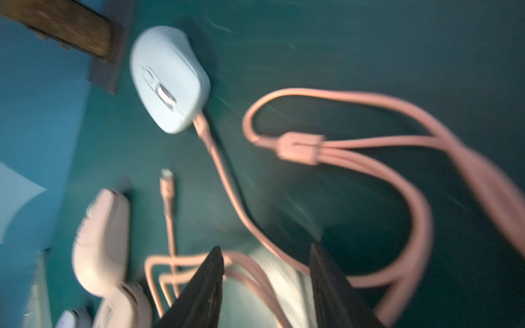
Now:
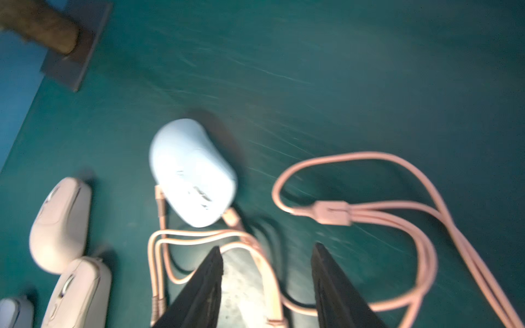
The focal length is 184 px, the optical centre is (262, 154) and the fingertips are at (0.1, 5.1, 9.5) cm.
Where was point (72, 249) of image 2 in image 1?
[113, 272]
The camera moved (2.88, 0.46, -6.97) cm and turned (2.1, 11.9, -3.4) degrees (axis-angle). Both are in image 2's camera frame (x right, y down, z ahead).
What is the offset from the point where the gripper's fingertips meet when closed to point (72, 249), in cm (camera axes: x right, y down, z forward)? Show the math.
Same point in image 1: (113, 272)
Lens distortion: small
Without the rotation = (113, 272) rotated by (-2.1, -11.9, 3.4) degrees = (20, 299)
Shift in x = 20 - 72 = -52 px
Pixels from centre = 20 - 262 = -242 px
Depth = (focal length * move right - pixels from centre * move ahead) / shift = (184 * 2.88 - (-242) * (-6.97)) / (-52) = (529.92 - 1686.74) / (-52) = -1156.82 / (-52) = 22.2 cm
Right of the camera ~ -22.9 cm
Down from the camera ~ 10.8 cm
Offset = (right, down, depth) - fingertips = (-22.9, 10.8, 22.2) - (0.1, 5.1, 9.5) = (-23.0, 5.7, 12.7) cm
If I closed now, would that point be between the fingertips? no
